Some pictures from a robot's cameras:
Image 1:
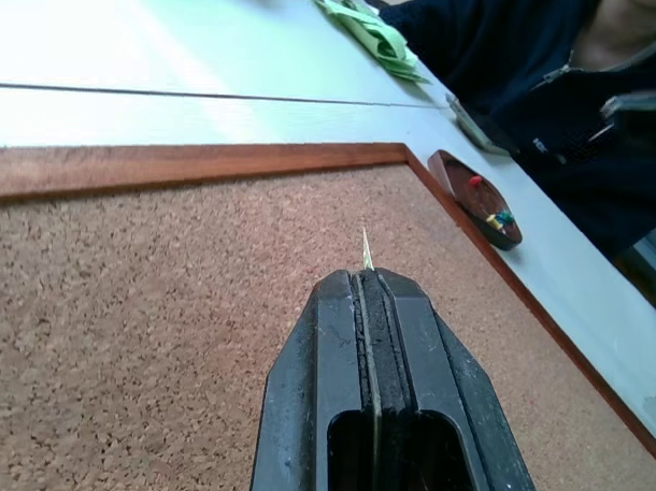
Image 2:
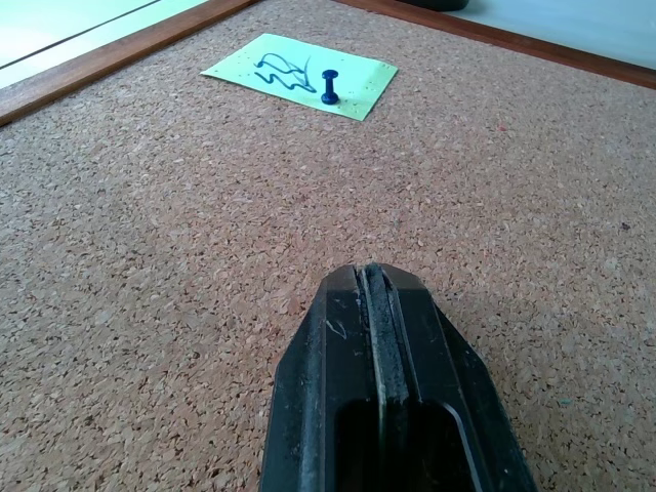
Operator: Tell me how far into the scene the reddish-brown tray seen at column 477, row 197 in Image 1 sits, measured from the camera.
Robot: Estimated at 36.7 cm.
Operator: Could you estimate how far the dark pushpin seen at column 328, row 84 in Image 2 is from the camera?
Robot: The dark pushpin seen at column 328, row 84 in Image 2 sits about 17.1 cm away.
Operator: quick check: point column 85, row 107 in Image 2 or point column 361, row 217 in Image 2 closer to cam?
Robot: Point column 361, row 217 in Image 2, by the look of it.
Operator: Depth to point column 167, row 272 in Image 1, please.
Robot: Maybe 13.3 cm.
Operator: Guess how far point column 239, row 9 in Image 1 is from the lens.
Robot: Estimated at 35.4 cm.
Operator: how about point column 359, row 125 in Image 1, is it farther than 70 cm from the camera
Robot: no
